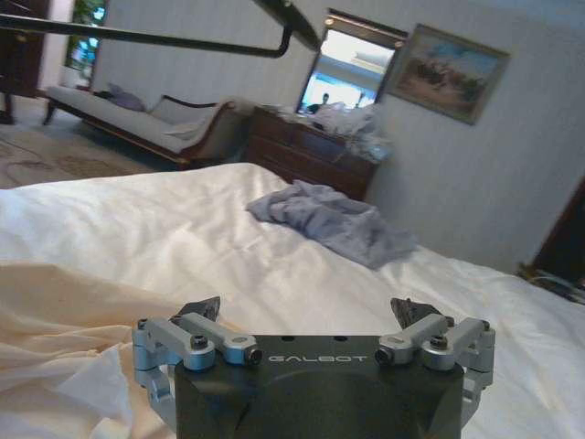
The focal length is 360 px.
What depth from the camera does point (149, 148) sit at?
3088 millimetres

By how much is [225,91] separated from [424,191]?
216.2cm

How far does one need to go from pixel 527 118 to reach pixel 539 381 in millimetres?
2999

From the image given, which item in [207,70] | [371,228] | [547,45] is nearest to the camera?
[371,228]

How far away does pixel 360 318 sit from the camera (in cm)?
66.0

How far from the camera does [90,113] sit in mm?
3212

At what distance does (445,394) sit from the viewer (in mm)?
105

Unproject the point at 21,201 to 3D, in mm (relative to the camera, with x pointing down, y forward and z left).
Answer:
(-35, 594, 444)

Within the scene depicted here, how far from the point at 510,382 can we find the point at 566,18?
3352 millimetres

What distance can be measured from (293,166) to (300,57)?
110.5 centimetres

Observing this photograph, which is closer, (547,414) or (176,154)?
(547,414)

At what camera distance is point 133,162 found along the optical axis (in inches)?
128.02

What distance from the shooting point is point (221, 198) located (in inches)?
41.46

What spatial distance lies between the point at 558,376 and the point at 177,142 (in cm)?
291.9

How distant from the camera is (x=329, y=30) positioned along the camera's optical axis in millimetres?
3203

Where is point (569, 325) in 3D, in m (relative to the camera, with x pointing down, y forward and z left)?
(0.278, 0.964, -0.761)

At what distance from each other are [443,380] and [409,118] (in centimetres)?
341.4

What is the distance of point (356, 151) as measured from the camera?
9.450 feet

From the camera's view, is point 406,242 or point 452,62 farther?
point 452,62

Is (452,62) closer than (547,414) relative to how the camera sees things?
No

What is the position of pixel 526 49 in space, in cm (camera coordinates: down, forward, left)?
(-139.8, 287.5, -192.3)

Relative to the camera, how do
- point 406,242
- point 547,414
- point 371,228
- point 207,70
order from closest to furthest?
point 547,414
point 371,228
point 406,242
point 207,70

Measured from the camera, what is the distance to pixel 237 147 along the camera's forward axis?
3.483 meters
